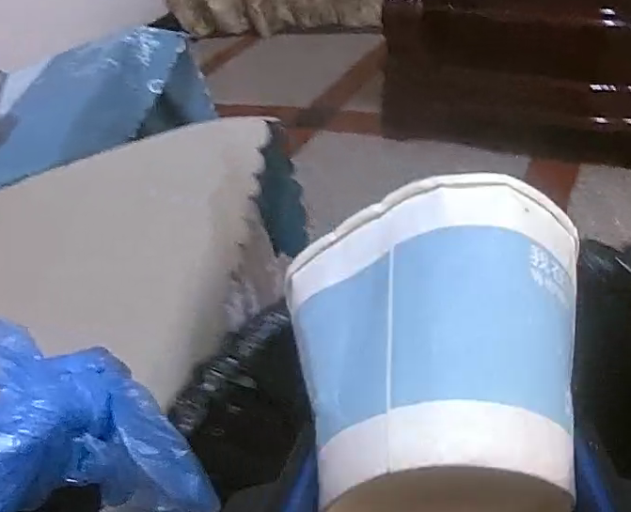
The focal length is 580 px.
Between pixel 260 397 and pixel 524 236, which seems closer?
pixel 524 236

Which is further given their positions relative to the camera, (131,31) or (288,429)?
(131,31)

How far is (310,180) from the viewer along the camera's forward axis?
1428 millimetres

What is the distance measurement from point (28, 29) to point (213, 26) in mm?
906

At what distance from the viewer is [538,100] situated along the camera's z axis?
117.5 centimetres

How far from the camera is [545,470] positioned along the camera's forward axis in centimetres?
9.0

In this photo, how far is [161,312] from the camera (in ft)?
1.337

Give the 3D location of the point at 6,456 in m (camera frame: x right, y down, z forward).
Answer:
(-0.091, 0.053, 0.141)

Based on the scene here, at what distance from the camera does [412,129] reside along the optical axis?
1.441 m

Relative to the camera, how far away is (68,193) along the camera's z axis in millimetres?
595

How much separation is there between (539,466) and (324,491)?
4.0cm

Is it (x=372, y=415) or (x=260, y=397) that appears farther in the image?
(x=260, y=397)

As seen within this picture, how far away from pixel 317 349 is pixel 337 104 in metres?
1.659

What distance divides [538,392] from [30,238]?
22.16 inches

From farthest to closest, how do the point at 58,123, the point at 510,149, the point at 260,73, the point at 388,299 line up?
the point at 260,73 > the point at 510,149 > the point at 58,123 > the point at 388,299

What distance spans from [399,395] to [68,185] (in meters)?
0.596

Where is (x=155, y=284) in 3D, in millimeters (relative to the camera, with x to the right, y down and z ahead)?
(-124, 20, 434)

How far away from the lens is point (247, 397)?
0.312m

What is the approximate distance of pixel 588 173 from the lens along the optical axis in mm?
1190

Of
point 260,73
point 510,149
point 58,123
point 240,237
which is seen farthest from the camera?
point 260,73

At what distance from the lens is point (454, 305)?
0.352 feet

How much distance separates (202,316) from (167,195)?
0.165 m

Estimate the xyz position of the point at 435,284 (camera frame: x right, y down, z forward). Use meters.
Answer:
(0.024, 0.006, 0.112)
